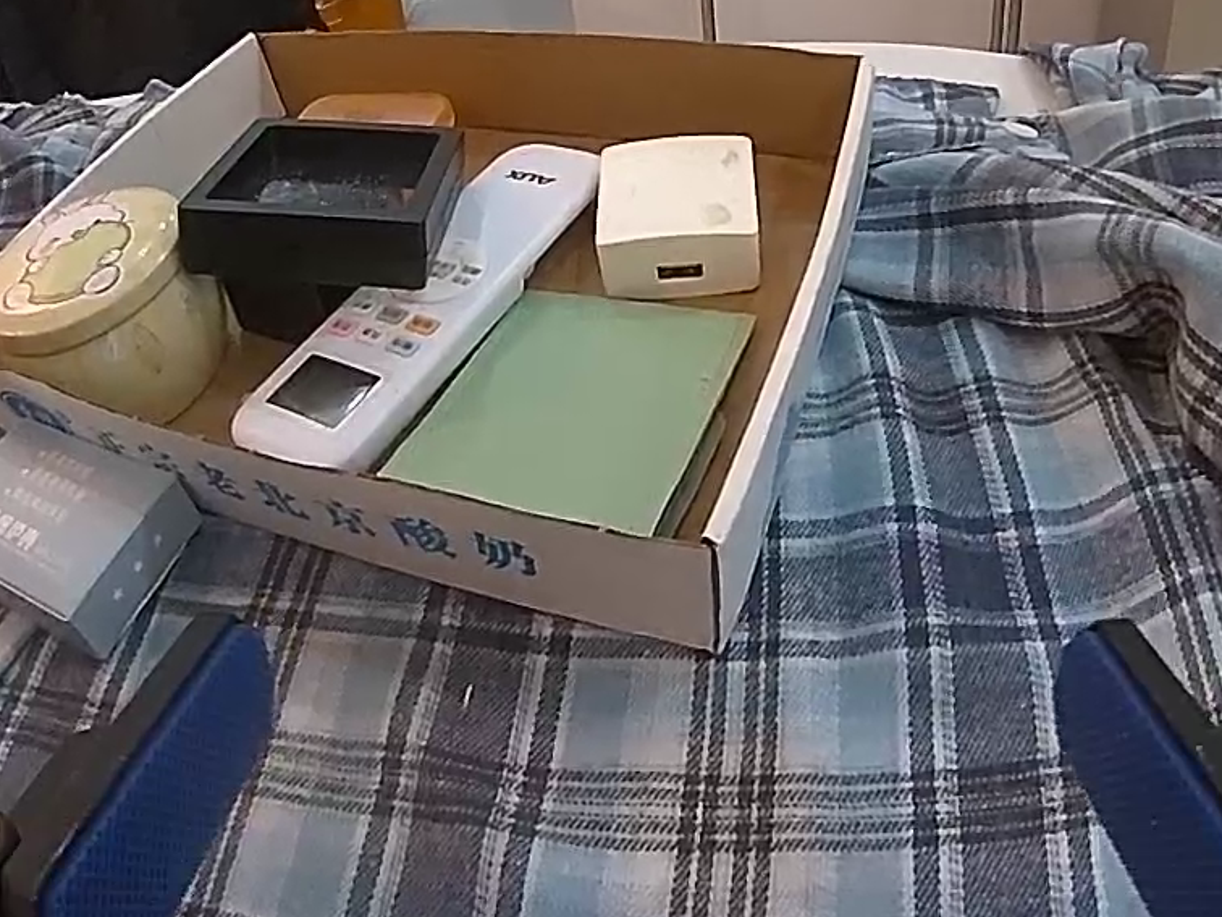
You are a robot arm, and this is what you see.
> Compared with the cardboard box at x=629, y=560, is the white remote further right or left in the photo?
left
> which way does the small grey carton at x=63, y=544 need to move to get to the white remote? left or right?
right
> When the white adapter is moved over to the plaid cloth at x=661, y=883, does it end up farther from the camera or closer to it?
closer
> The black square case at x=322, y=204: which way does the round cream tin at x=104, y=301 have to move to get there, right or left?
right
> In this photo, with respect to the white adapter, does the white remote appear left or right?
left
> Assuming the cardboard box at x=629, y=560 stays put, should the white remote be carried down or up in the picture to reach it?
down
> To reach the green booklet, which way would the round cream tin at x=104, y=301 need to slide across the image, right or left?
right
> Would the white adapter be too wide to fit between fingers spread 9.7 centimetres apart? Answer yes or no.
no
